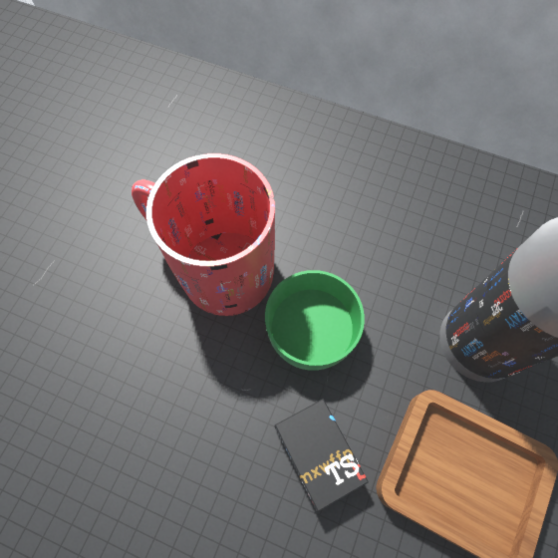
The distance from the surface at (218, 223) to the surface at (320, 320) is 11 centimeters.
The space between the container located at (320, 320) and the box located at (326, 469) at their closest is 2 centimeters.
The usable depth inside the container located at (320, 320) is 3 centimeters.
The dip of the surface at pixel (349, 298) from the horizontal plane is 86 deg.
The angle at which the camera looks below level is 68 deg.
